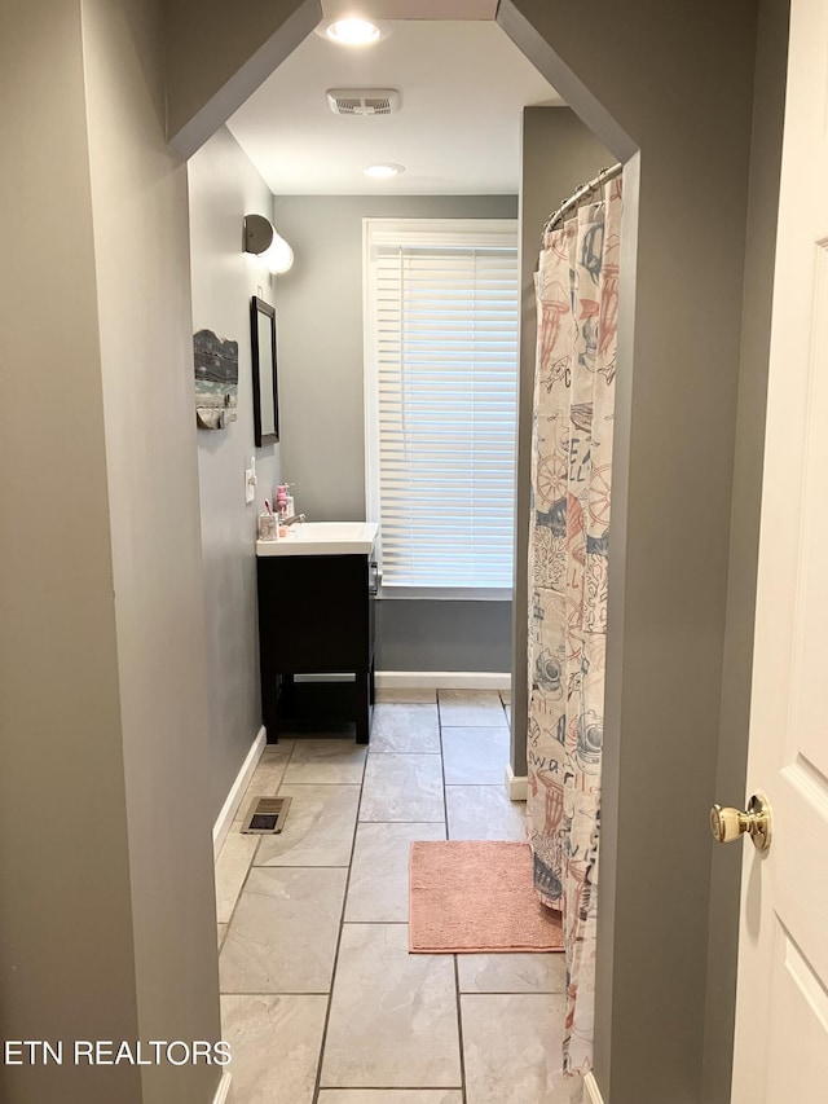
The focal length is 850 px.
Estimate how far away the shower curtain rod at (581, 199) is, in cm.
212.7
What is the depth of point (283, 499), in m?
4.086
